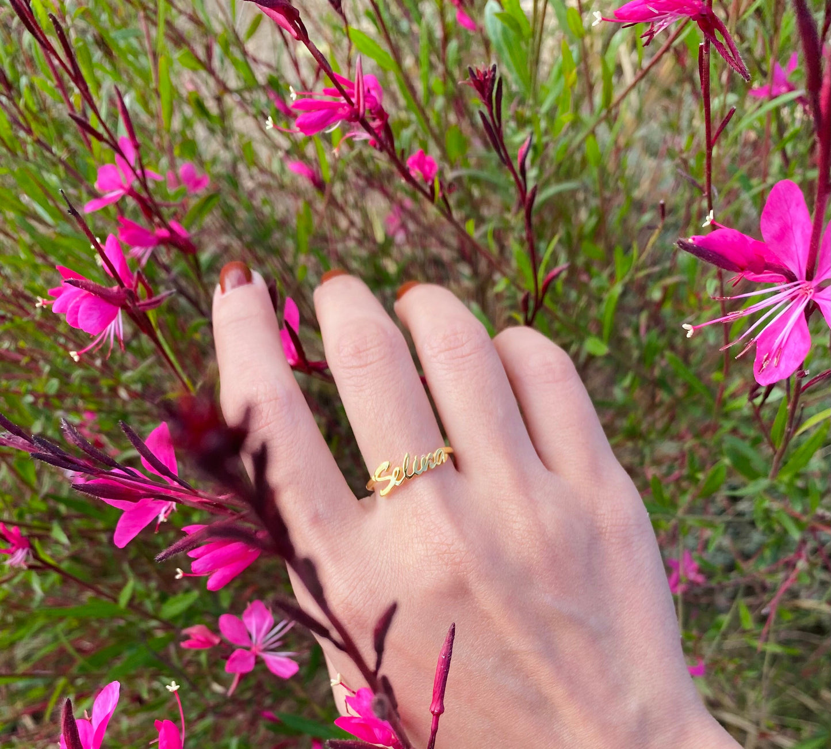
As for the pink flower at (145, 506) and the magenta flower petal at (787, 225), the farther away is the pink flower.
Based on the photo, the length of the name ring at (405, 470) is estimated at 2.1 centimeters.
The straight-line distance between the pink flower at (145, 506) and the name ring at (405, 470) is 5.7 centimeters.
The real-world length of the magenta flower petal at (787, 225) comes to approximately 1.6 centimeters.
